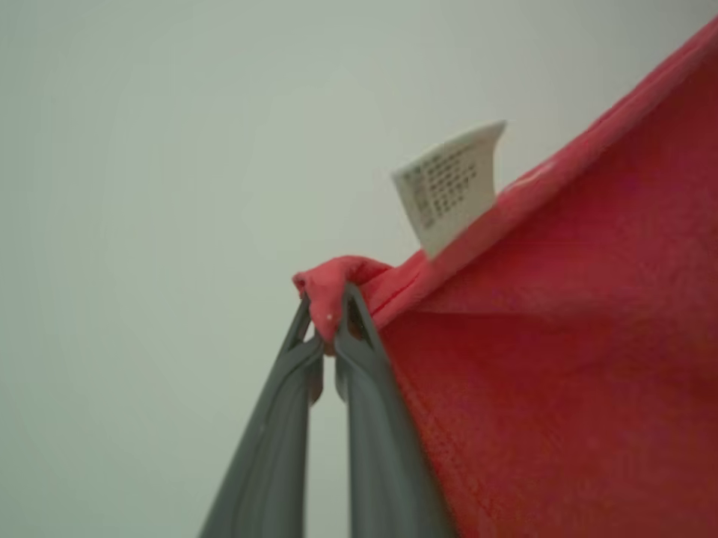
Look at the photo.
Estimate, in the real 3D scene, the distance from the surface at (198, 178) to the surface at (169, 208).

5 cm

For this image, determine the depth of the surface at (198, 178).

42 cm

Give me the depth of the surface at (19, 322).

37 cm

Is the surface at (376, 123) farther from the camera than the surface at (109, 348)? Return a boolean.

true

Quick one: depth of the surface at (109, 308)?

39 cm

